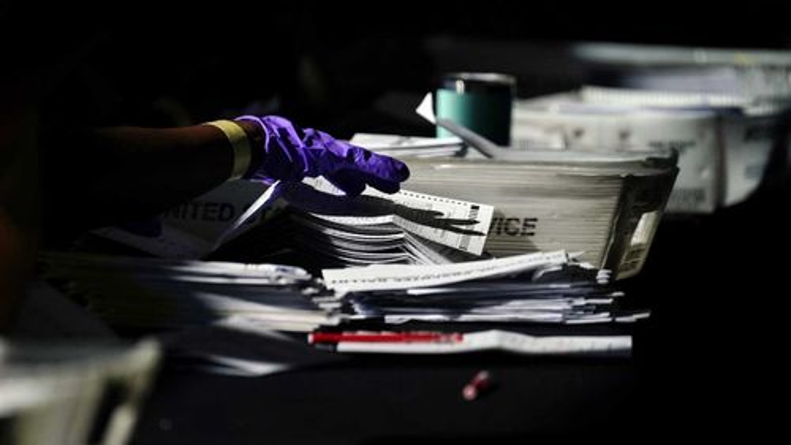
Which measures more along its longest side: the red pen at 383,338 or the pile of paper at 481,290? The pile of paper
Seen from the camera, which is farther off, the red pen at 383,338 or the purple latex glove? The purple latex glove
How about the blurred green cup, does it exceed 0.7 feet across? No
